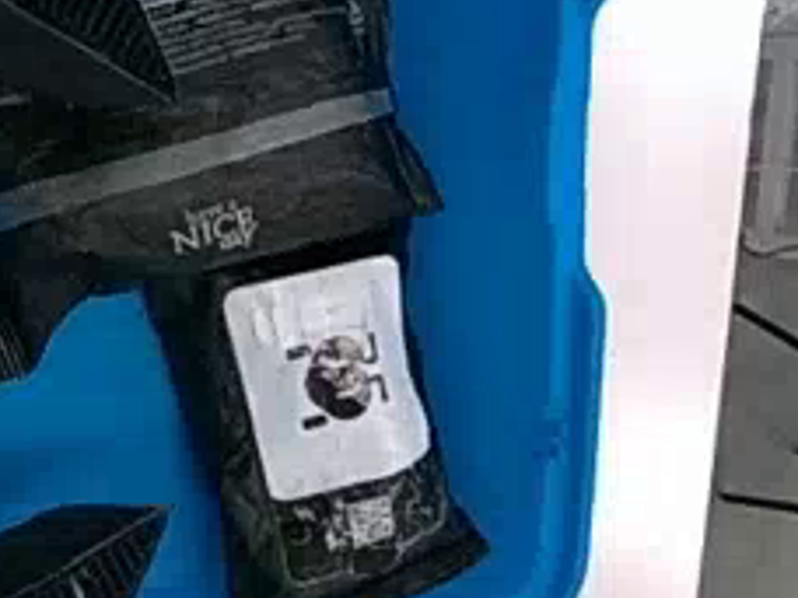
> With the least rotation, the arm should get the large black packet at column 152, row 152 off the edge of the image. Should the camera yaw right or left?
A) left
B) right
B
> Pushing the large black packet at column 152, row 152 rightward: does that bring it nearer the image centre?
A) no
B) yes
B
